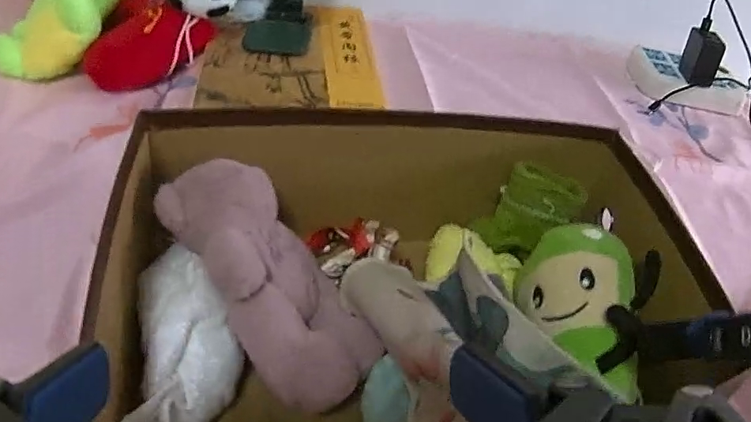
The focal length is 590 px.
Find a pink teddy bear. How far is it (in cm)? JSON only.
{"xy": [309, 350], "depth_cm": 29.4}
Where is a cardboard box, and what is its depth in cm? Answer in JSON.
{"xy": [419, 172], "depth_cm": 38.7}
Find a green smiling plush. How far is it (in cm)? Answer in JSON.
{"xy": [577, 272], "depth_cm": 31.8}
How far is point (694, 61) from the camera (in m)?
0.596
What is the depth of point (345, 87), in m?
0.577
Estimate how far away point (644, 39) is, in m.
0.715
